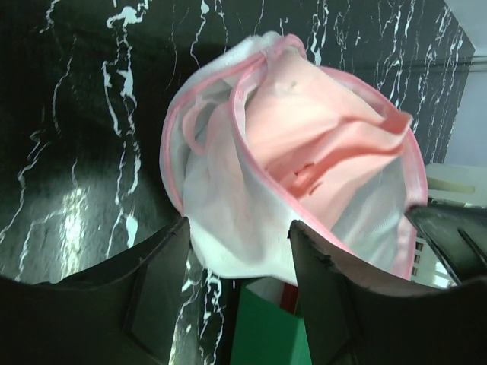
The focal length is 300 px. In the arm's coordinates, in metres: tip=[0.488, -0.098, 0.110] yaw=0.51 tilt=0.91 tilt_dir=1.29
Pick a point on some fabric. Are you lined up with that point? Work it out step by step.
Fabric: pixel (276, 140)
Where the gripper would land if it went straight down: (182, 197)
Error right in the image ≈ 0.059 m
Error up in the image ≈ 0.034 m
Image right, in the arm's axes = (cos(yaw), sin(yaw)) = (cos(0.51), sin(0.51)) = (0.873, 0.488)
Image up, in the arm's axes = (-sin(yaw), cos(yaw)) = (-0.488, 0.873)
Move = error right × image right + error up × image up = 0.059 × (0.873, 0.488) + 0.034 × (-0.488, 0.873) = (0.035, 0.058) m
New position = tip + move = (0.488, -0.098) + (0.035, 0.058) = (0.523, -0.040) m
Distance to move = √(0.035² + 0.058²) = 0.068 m
Lined up (within 0.02 m)? 0.068 ≥ 0.02, so no
